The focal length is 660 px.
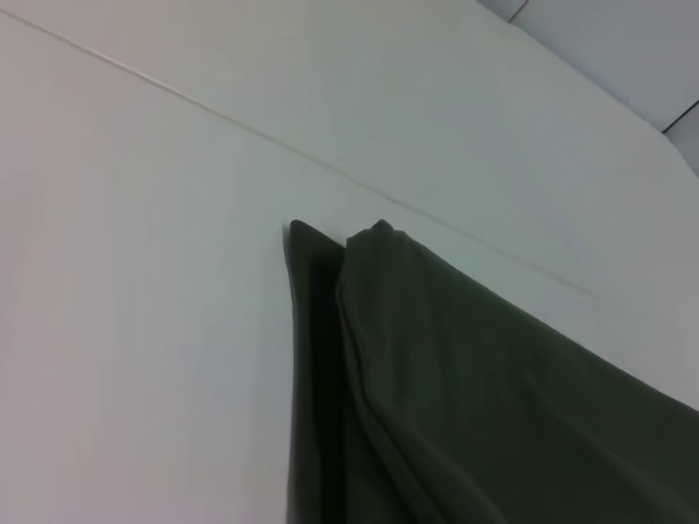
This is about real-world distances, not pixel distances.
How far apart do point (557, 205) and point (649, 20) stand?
55.3 centimetres

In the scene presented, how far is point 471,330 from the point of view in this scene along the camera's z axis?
0.335m

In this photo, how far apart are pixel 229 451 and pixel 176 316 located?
0.052m

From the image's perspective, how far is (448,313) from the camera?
33.3 cm

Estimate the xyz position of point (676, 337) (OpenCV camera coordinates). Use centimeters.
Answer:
(25.8, 5.6, 51.8)

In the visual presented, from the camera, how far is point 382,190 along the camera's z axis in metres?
0.387

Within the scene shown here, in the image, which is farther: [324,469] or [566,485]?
[566,485]

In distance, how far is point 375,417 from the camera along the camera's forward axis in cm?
25.1

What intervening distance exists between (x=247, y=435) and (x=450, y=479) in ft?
0.271

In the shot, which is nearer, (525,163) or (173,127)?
(173,127)

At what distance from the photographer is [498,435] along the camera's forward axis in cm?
29.6

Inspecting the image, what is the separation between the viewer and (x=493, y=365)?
32.8 centimetres

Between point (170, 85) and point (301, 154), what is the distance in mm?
75

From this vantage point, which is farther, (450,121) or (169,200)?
(450,121)

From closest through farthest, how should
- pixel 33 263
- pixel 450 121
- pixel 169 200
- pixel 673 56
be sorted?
1. pixel 33 263
2. pixel 169 200
3. pixel 450 121
4. pixel 673 56

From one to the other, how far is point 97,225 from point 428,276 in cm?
17.0

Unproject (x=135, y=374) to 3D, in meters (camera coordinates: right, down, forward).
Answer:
(-0.064, 0.034, 0.207)

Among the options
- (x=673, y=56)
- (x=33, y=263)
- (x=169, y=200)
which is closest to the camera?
(x=33, y=263)

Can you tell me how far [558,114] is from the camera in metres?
0.759

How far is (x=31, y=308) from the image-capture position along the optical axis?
0.657 ft

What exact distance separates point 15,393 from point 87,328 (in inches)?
1.25

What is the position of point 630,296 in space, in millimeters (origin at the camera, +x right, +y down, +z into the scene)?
(222, 24, 517)

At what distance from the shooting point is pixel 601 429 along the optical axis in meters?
0.351
